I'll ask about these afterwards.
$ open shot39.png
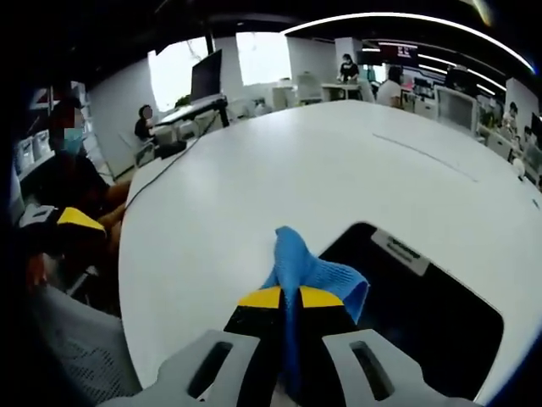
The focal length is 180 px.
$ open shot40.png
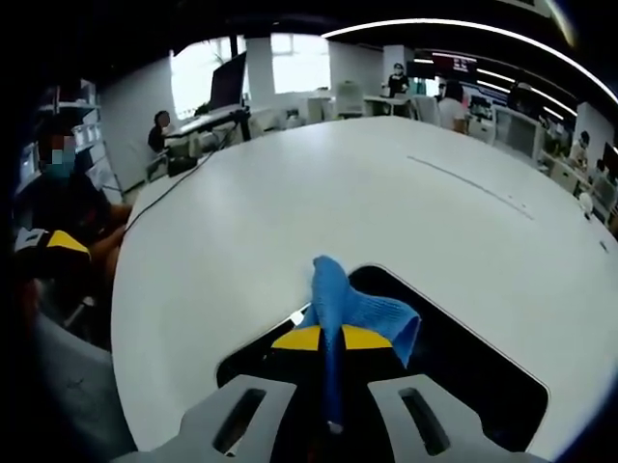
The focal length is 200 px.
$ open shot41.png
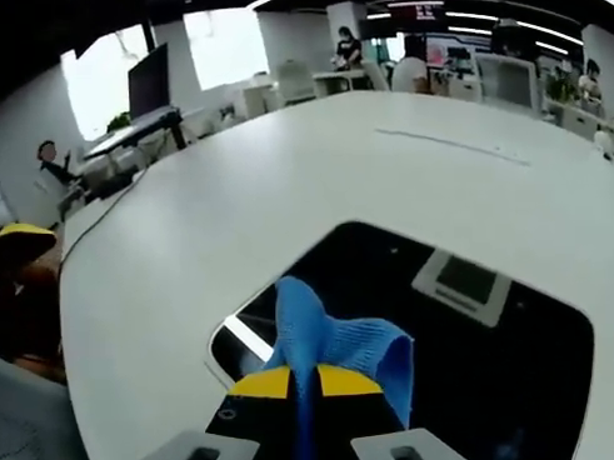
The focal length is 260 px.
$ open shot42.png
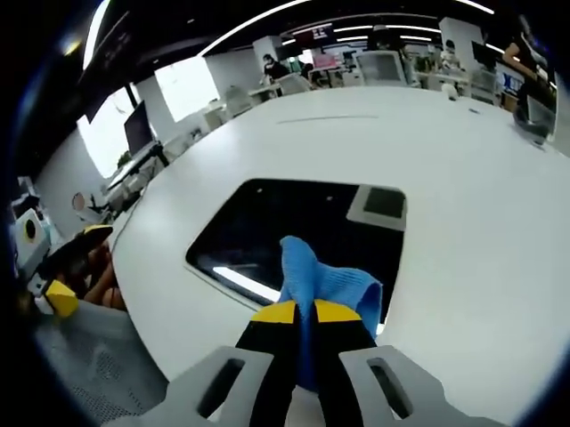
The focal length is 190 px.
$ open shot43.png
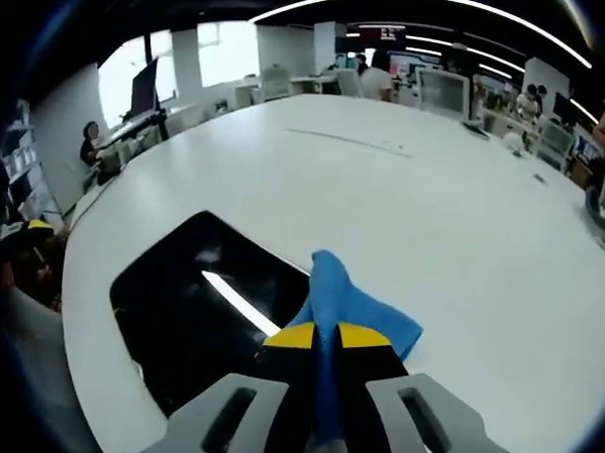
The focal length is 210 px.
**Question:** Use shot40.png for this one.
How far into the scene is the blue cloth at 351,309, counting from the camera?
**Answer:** around 11.6 centimetres

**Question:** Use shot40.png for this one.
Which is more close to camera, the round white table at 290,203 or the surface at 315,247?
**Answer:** the surface at 315,247

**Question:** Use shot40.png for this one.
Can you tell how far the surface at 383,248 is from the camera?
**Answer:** around 18.9 centimetres

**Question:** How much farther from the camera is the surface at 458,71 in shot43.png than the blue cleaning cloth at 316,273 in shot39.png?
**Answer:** 107.6 centimetres

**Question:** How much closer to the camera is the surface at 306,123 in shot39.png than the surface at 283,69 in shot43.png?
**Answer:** 247.6 centimetres

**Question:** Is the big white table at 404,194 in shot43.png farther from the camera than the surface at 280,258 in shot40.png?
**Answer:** yes

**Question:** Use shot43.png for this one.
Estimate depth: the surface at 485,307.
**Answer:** around 11.8 centimetres

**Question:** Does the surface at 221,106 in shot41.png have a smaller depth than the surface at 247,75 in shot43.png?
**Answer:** no

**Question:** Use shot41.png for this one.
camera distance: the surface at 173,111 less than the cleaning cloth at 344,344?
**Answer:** no

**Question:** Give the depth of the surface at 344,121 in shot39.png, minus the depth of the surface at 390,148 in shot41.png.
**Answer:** 10.1 centimetres

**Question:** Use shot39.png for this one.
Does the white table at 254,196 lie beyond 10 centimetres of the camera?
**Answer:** yes

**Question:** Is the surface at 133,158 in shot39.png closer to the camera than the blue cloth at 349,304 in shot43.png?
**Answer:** no

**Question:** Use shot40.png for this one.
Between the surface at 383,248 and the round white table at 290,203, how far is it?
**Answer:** around 13.5 centimetres

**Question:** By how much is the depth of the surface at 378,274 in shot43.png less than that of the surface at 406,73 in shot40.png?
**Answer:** 262.0 centimetres

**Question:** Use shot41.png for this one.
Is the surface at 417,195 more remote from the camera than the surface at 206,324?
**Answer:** yes

